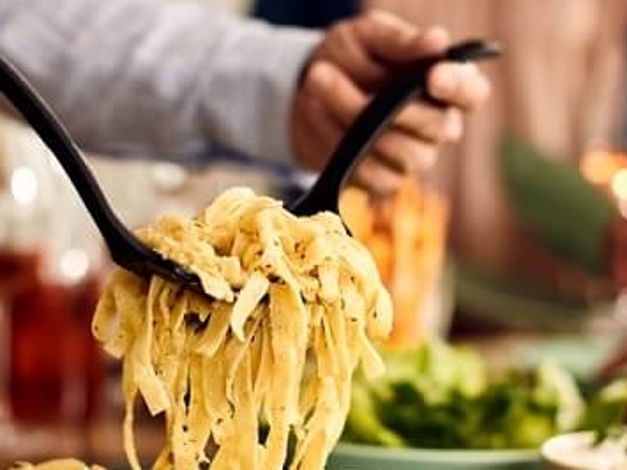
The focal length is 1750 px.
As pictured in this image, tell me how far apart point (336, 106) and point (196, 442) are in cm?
53

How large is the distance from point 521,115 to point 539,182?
584 mm

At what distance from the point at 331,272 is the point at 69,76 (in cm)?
76

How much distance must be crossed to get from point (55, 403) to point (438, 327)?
0.55 metres

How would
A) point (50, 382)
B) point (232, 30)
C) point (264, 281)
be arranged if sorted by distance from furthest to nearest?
1. point (50, 382)
2. point (232, 30)
3. point (264, 281)

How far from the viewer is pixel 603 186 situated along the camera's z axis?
8.10 feet

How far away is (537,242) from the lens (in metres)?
3.01

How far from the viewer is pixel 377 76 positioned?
59.4 inches

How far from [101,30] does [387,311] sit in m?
0.74

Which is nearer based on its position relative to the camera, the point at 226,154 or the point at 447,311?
the point at 226,154

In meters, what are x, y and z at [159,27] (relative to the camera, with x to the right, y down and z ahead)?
(-0.15, -0.20, 1.73)

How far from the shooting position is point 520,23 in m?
3.40

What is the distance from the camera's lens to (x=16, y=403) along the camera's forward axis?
6.61 feet

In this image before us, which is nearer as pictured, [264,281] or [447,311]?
[264,281]

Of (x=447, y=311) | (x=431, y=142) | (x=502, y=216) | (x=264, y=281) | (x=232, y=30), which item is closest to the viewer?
(x=264, y=281)

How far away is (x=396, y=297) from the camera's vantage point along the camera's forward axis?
6.82 feet

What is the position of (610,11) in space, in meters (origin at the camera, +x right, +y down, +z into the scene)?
(0.57, -0.43, 3.39)

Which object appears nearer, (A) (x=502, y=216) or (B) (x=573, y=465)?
(B) (x=573, y=465)

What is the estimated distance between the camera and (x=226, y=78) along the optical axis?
168 centimetres

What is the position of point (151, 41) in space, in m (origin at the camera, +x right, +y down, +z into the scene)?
(-0.16, -0.19, 1.72)

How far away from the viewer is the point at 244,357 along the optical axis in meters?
1.06

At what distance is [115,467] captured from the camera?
1.64m

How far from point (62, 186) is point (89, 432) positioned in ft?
0.91
